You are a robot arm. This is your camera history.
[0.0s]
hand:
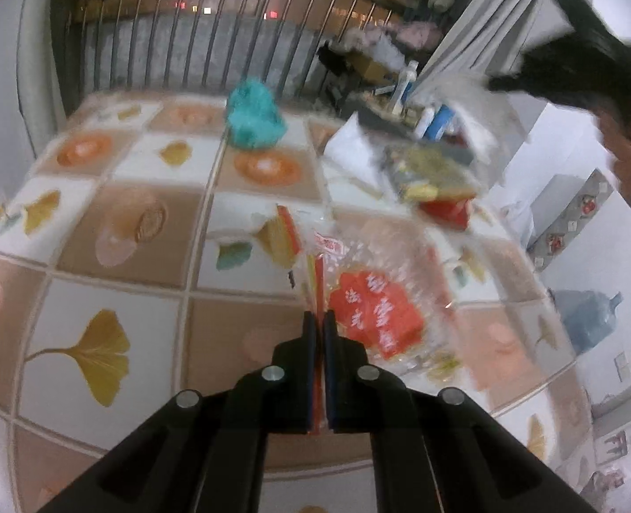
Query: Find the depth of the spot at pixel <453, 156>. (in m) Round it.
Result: 0.89 metres
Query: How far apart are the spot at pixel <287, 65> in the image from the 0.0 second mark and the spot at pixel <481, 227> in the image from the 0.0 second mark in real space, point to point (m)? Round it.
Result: 1.95 metres
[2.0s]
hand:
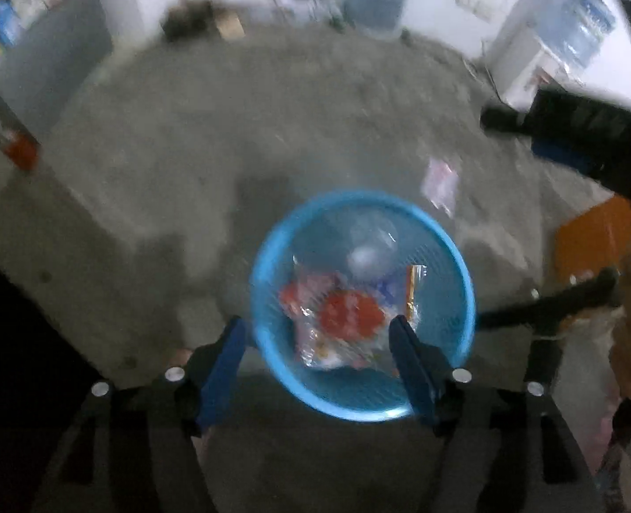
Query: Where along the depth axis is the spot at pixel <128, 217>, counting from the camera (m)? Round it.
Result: 0.45 metres
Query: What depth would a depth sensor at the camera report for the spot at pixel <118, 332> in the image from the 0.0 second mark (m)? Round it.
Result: 0.11 metres
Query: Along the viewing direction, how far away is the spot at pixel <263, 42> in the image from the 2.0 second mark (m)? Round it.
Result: 0.64 metres
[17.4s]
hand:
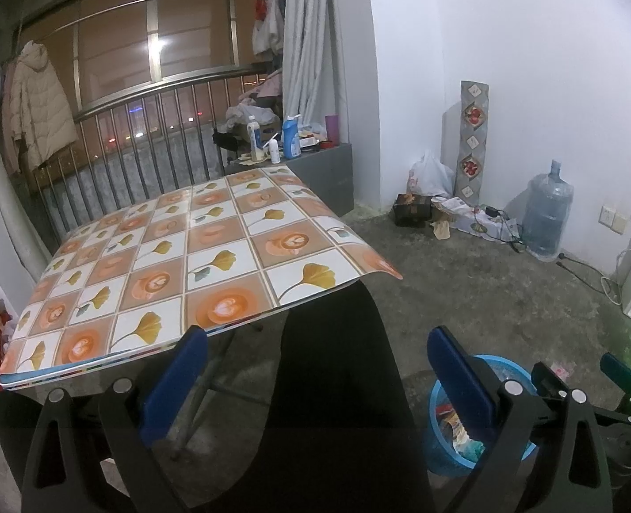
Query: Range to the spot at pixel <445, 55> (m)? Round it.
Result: 1.13 metres
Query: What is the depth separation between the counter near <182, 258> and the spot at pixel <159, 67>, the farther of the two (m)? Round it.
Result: 1.29 metres
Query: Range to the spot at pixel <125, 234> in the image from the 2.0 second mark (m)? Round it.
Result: 0.44 metres
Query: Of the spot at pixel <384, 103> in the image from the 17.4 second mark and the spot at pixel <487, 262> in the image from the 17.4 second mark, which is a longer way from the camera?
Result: the spot at pixel <384, 103> in the image from the 17.4 second mark
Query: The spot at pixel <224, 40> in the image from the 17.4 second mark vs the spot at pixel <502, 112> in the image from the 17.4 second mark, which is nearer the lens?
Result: the spot at pixel <502, 112> in the image from the 17.4 second mark
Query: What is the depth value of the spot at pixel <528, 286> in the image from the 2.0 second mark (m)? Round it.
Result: 0.51 metres
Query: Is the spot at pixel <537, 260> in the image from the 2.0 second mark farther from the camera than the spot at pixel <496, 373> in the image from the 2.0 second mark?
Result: yes
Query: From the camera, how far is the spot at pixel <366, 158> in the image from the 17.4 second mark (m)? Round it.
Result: 1.34 metres
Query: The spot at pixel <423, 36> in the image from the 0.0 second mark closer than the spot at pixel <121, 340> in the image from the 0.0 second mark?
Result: no
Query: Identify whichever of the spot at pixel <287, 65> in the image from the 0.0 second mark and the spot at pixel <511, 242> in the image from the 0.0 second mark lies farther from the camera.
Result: the spot at pixel <287, 65> in the image from the 0.0 second mark
